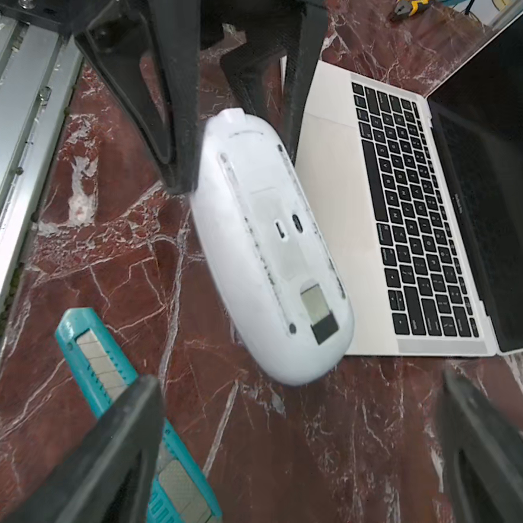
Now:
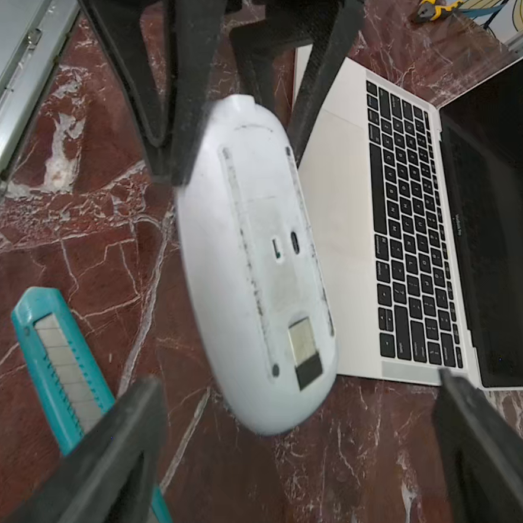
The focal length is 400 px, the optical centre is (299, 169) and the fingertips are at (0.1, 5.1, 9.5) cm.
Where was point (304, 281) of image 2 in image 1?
[310, 254]
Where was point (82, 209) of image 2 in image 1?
[105, 237]
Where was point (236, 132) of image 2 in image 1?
[230, 139]
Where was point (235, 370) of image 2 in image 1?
[256, 331]
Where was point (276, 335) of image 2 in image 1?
[289, 300]
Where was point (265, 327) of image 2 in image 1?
[278, 294]
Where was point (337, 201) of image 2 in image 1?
[337, 200]
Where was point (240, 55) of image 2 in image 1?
[231, 77]
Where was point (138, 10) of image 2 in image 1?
[136, 59]
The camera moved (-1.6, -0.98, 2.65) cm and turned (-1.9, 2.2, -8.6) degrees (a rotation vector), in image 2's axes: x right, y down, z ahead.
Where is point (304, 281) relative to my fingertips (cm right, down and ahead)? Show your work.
Match in image 1: (310, 254)
Lens distortion: small
Without the rotation = (310, 254) rotated by (1.9, -2.2, 8.6) degrees = (283, 240)
Parallax in y = 240 - 281 = -41 px
Pixels from centre = 240 - 169 = 71 px
Depth = (focal length * move down - pixels from centre * move ahead) / parallax = (400 * (-0.98) - 71 * 2.65) / (-41) = (-392 - 188.15) / (-41) = -580.15 / (-41) = 14.1 cm
Right of the camera: about 0.2 cm
Down from the camera: about 3.7 cm
From the fingertips = (right, down, depth) - fingertips = (0.2, 3.7, 14.1) - (0.1, 5.1, 9.5) = (0.1, -1.4, 4.6) cm
Would the fingertips close on that exact spot? no
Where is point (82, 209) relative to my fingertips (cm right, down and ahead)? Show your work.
Match in image 1: (105, 237)
Lens distortion: small, but non-square pixels can throw off triangulation
Depth by eye: about 25.0 cm
Right of the camera = (x - centre x) * depth / focal length = (82 - 299) * 25.0 / 400 = -13.6 cm
Down from the camera = (y - centre y) * depth / focal length = (209 - 169) * 25.0 / 400 = 2.5 cm
From the fingertips = (right, down, depth) - fingertips = (-13.6, 2.5, 25.0) - (0.1, 5.1, 9.5) = (-13.7, -2.6, 15.5) cm
Would the fingertips close on that exact spot? no
